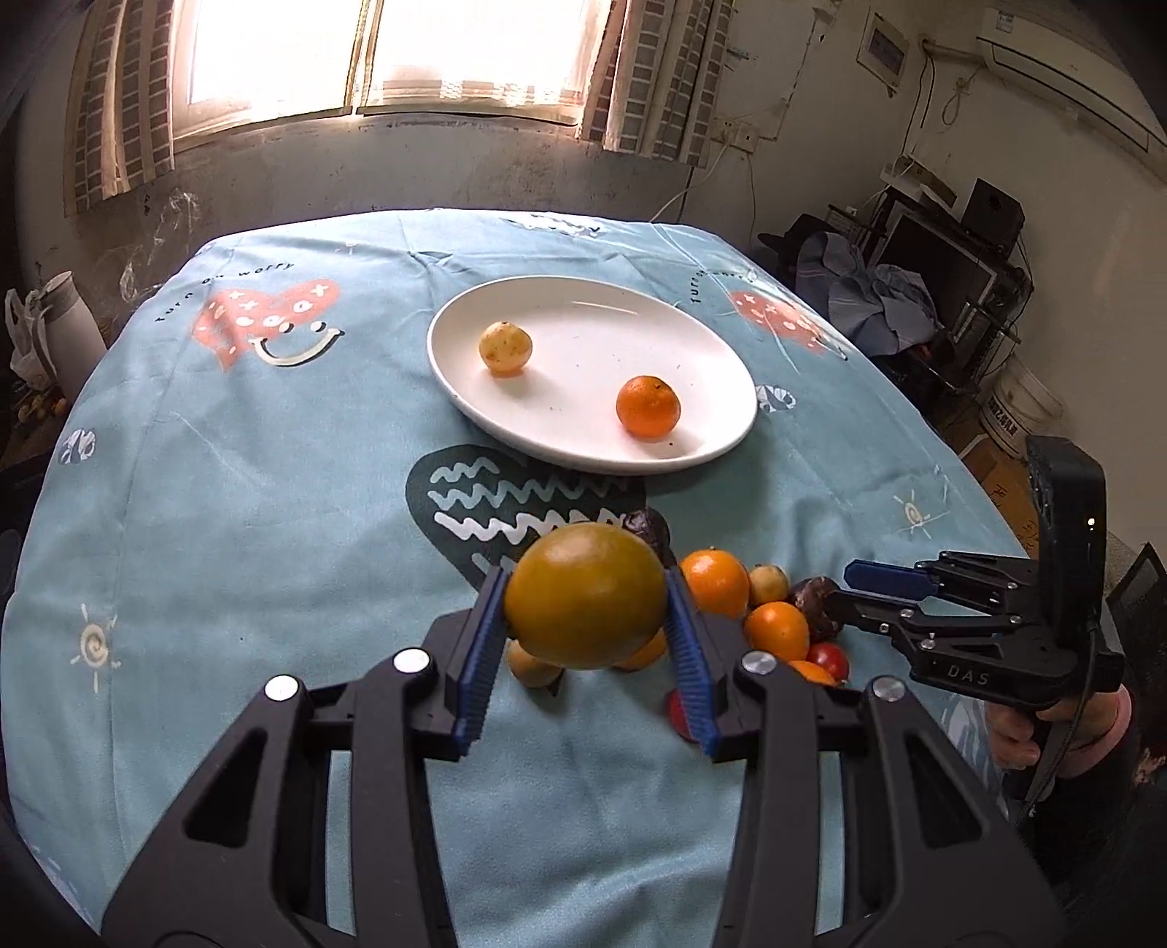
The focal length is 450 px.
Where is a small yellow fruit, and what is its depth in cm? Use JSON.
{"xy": [504, 348], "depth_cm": 30.4}
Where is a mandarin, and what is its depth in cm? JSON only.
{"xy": [648, 405], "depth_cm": 28.7}
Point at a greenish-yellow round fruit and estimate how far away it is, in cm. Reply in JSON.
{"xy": [585, 595], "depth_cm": 9.6}
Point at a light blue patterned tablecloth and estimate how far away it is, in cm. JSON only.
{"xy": [218, 510], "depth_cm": 19.1}
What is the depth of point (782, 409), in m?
0.368
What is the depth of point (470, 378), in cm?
30.6
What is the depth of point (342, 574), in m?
0.194
